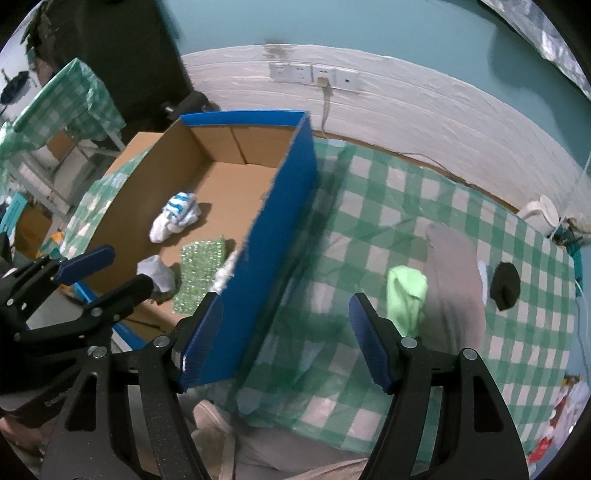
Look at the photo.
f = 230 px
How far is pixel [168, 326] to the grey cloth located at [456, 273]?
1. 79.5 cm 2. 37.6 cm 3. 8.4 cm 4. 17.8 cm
2
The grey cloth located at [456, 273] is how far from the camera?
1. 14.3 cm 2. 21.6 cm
2
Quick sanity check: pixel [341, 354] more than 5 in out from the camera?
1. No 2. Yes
2
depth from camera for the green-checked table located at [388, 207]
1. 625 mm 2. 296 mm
2
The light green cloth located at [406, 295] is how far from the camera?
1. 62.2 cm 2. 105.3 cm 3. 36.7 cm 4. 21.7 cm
4
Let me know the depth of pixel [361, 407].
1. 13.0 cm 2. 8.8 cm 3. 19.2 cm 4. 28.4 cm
3
